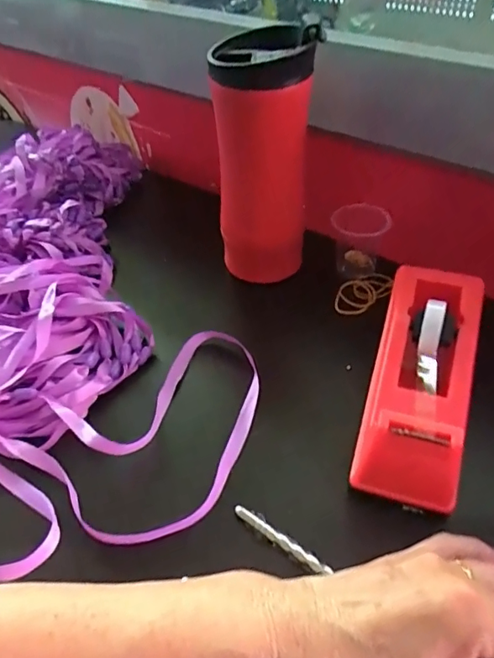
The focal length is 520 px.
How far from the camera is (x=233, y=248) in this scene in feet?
1.453

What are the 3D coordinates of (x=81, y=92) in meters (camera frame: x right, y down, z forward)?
(-0.208, -0.298, 0.650)

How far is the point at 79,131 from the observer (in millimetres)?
598

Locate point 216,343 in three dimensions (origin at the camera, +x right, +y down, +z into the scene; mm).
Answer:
(-25, 12, 422)

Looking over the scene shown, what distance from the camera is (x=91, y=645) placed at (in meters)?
0.215

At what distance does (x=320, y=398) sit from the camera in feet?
1.909

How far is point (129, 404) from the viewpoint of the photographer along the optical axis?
1.331ft

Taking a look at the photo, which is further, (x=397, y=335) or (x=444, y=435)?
(x=397, y=335)

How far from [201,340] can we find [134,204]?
25.2cm

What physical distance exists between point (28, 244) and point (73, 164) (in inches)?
5.21

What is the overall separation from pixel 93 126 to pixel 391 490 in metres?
0.632

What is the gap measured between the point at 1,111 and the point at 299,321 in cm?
60.8

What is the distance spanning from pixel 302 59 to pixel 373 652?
34.5 cm

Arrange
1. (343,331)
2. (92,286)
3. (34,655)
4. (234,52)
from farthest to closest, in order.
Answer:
(343,331), (92,286), (234,52), (34,655)

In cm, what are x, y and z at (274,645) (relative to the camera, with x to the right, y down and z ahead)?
(1.1, 13.3, 21.6)

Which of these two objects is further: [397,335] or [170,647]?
[397,335]

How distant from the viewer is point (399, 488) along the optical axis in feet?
0.976

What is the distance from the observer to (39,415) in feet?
1.182

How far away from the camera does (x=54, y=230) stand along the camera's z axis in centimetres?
47.7

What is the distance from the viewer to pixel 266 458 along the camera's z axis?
59.5 cm

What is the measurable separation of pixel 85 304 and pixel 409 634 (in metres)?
0.307

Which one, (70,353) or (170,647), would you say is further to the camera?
(70,353)

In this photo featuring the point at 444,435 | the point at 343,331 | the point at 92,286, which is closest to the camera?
the point at 444,435
